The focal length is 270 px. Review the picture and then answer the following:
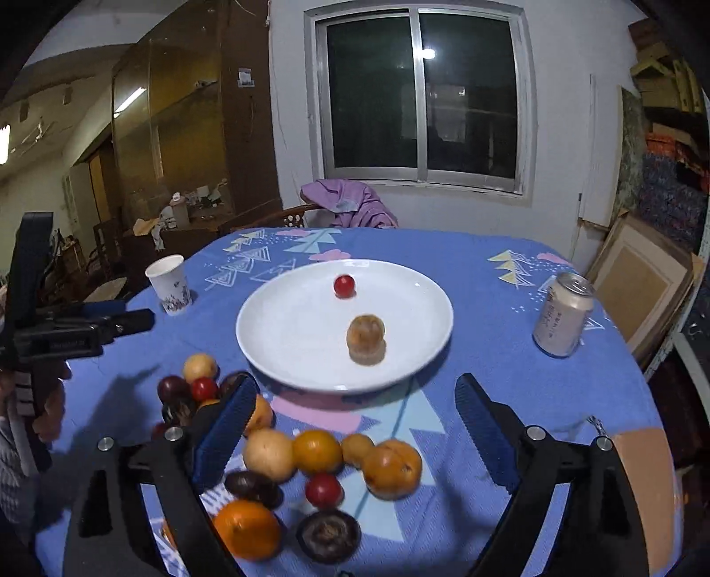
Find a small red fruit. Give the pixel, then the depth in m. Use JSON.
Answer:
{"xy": [345, 285], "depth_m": 0.376}

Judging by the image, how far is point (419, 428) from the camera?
0.714 feet

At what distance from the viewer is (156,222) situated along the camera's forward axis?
4.004 feet

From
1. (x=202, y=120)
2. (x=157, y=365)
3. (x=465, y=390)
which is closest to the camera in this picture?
(x=465, y=390)

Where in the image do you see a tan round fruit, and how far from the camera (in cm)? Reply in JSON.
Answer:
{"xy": [366, 335], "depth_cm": 25.6}

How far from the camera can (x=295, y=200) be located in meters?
1.489

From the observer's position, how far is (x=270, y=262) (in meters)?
0.521

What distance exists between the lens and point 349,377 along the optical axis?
26.4 centimetres

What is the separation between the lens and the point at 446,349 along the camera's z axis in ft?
0.977

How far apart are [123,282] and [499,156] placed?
95.44 inches

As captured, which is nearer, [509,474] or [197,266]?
[509,474]

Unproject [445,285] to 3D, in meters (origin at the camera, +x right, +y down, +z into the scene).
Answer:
(0.140, -0.028, 0.413)

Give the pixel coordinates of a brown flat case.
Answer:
(643, 480)

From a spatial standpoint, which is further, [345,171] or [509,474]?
[345,171]

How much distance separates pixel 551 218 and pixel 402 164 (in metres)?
0.851

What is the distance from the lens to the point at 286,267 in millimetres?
500

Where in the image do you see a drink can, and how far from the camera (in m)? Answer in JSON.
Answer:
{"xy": [562, 314], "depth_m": 0.239}

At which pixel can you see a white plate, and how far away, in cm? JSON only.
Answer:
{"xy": [284, 337], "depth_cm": 32.2}

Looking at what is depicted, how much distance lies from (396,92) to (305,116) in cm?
50.7

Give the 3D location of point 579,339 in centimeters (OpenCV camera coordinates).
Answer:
(29.8, 4.9, 27.3)

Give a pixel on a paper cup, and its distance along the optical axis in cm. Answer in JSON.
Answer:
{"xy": [171, 283], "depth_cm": 35.7}

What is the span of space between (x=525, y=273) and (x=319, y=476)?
0.457 metres

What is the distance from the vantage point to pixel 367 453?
17.4 centimetres
